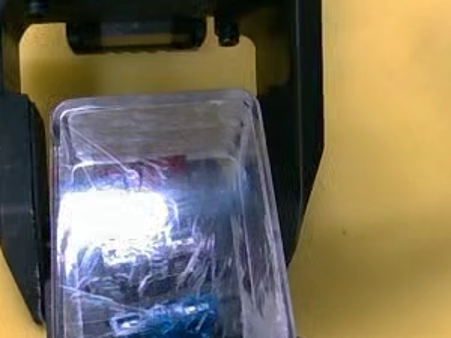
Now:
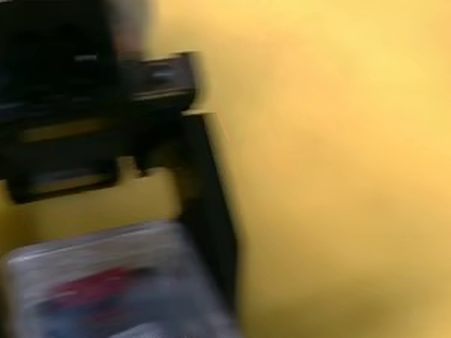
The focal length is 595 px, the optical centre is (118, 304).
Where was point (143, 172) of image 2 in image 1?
[231, 39]
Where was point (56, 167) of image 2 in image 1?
[130, 22]
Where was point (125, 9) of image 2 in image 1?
out of view
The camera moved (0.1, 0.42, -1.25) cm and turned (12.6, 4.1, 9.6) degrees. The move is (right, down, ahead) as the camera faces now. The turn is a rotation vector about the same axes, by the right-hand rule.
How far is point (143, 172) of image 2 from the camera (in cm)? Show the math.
Same point in image 1: (231, 39)
Lens distortion: small
Corrected for the turn = (231, 39) rotated by (-12.6, -4.1, -9.6) degrees = (149, 175)
Shift in x = 149 − 143 = 6 px, too small to triangulate
Depth by eye ≈ 18.7 cm
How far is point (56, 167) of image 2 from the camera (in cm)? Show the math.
Same point in image 1: (130, 22)
Lens distortion: small
Corrected for the turn = (130, 22) rotated by (-12.6, -4.1, -9.6) degrees = (55, 173)
Shift in y = 173 − 167 = 6 px, too small to triangulate
Depth by eye ≈ 17.6 cm
